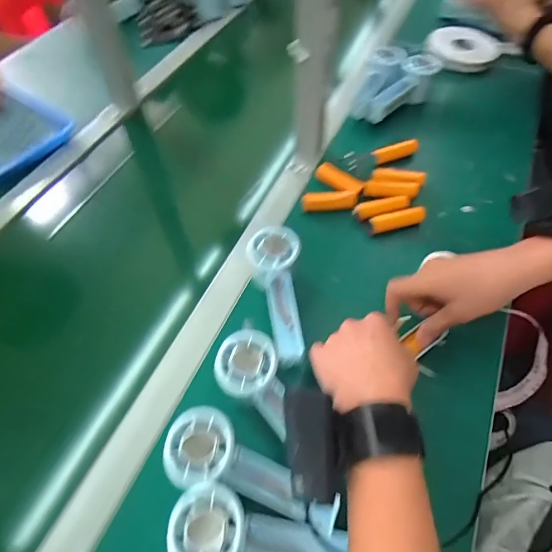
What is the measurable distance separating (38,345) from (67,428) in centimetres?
24.4

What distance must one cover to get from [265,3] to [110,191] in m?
0.83

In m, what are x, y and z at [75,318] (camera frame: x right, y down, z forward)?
(-0.562, 0.120, 1.069)

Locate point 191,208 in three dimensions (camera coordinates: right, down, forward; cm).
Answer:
(-40.2, -32.0, 181.4)

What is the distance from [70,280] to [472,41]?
43.27 inches

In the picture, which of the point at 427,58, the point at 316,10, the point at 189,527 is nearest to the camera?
the point at 189,527

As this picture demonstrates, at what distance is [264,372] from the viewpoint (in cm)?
35.4

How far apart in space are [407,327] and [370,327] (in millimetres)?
87

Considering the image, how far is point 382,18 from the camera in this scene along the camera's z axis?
178.9 centimetres

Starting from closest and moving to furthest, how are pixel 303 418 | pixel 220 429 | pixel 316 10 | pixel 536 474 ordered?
pixel 303 418 → pixel 220 429 → pixel 536 474 → pixel 316 10

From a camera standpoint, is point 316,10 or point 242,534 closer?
point 242,534

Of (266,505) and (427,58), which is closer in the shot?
(266,505)

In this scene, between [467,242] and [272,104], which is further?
[272,104]

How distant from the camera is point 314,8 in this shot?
4.381 ft

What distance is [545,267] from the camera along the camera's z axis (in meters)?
0.33

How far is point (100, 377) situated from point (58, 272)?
0.33 m

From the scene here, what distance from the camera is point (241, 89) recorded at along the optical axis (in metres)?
1.46

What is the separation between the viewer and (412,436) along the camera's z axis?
24.8 centimetres

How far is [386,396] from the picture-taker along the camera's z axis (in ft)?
0.86

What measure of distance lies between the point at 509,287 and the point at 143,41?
80.8 cm

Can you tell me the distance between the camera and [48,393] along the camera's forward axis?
1038 mm

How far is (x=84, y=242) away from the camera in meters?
1.03

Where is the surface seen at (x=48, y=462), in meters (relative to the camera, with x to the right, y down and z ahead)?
(-0.597, 0.489, 1.002)
